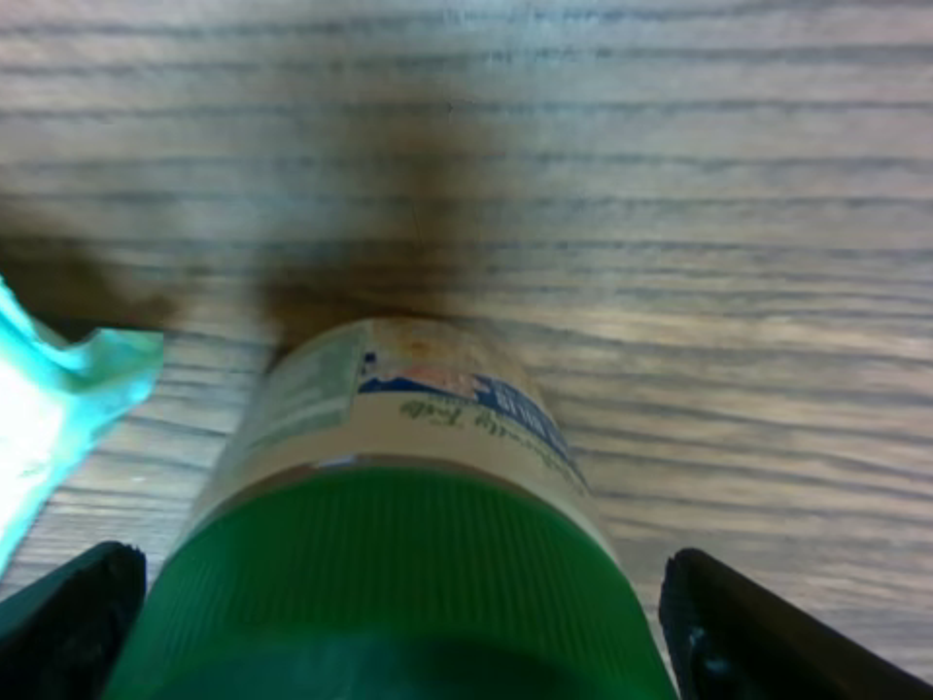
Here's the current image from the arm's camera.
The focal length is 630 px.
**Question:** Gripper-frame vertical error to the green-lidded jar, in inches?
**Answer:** up by 0.9

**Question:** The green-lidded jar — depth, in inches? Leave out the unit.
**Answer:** 2.5

